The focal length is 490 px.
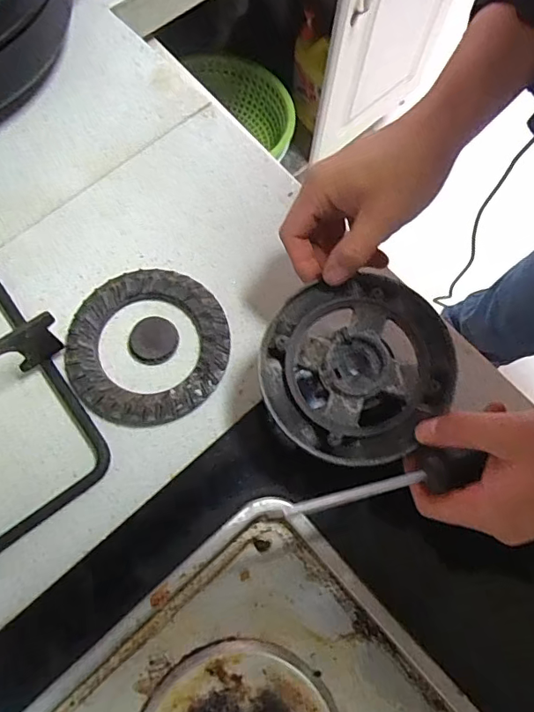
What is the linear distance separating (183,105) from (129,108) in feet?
0.17

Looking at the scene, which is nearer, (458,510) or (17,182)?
(458,510)

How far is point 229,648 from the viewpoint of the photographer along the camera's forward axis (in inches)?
12.77

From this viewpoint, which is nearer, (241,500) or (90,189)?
(241,500)

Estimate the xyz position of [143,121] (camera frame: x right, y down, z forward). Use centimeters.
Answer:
(-11.5, -21.9, 45.8)

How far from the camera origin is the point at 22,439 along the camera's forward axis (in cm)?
36.5

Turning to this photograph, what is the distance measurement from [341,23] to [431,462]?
0.87 meters

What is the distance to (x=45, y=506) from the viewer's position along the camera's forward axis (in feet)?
1.12

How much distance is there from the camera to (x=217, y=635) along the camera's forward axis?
32.7 centimetres

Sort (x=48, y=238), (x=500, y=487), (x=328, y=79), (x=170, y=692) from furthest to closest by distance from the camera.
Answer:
(x=328, y=79) > (x=48, y=238) > (x=170, y=692) > (x=500, y=487)

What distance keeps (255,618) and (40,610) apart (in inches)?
5.63

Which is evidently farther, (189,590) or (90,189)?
(90,189)

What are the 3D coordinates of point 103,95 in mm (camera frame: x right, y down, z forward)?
(-154, -246, 464)

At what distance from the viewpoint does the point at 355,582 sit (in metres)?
0.34

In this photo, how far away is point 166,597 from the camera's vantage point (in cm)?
32.7

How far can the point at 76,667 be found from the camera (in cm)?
31.1

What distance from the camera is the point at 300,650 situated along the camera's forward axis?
1.075 feet

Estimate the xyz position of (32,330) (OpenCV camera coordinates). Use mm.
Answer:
(-157, -17, 329)

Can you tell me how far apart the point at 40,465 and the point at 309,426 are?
0.658 ft

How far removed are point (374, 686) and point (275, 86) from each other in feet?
3.73

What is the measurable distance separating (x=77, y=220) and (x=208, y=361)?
0.17 m

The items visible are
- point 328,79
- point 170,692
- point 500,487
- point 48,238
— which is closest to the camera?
point 500,487

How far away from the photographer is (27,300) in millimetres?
399
